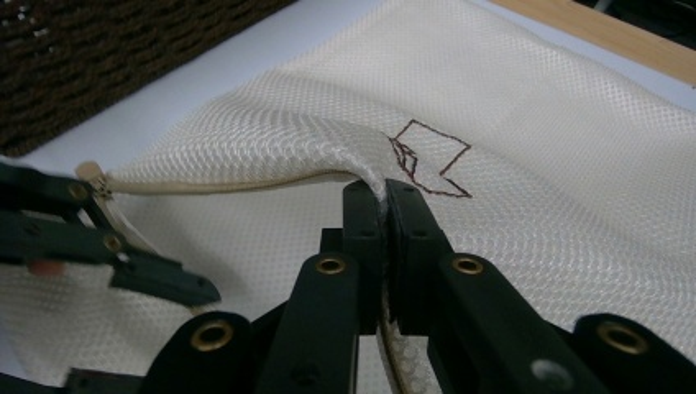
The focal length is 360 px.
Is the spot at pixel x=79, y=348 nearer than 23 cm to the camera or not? yes
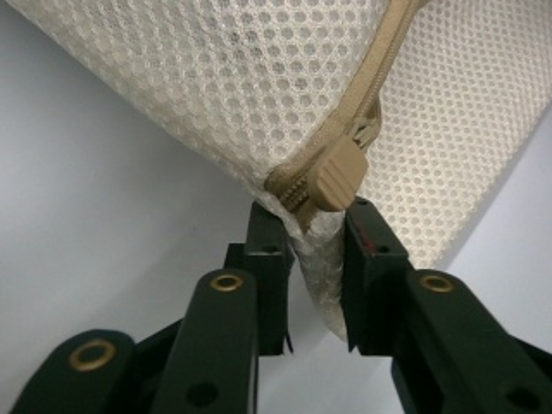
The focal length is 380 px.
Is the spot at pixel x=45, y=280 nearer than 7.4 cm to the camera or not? no
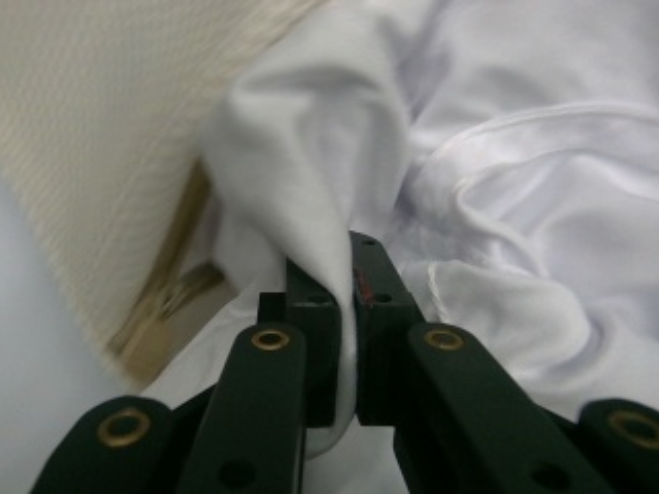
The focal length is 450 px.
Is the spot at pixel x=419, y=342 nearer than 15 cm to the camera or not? yes
